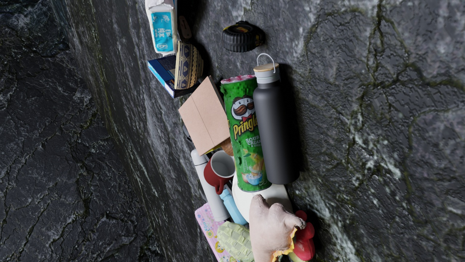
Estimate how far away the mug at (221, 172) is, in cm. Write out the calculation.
Opposite edges: (229, 155), (210, 184)
True size across the view ≈ 8.9 cm
Size in the image = sqrt((229 - 210)^2 + (184 - 155)^2) = 35 px
Focal length ≈ 330 px
Distance = focal length * true size / size in the image = 330 * 8.9 / 35 = 83.9 cm
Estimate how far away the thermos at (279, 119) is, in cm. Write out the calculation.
Opposite edges: (262, 52), (286, 184)
True size across the view ≈ 23.4 cm
Size in the image = sqrt((286 - 262)^2 + (184 - 52)^2) = 134 px
Distance = focal length * true size / size in the image = 330 * 23.4 / 134 = 57.6 cm
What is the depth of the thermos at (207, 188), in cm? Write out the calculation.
Opposite edges: (195, 149), (221, 221)
True size across the view ≈ 22.7 cm
Size in the image = sqrt((221 - 195)^2 + (221 - 149)^2) = 77 px
Distance = focal length * true size / size in the image = 330 * 22.7 / 77 = 97.3 cm
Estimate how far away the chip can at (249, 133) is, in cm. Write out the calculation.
Opposite edges: (237, 75), (258, 191)
True size across the view ≈ 22.8 cm
Size in the image = sqrt((258 - 237)^2 + (191 - 75)^2) = 118 px
Distance = focal length * true size / size in the image = 330 * 22.8 / 118 = 63.8 cm
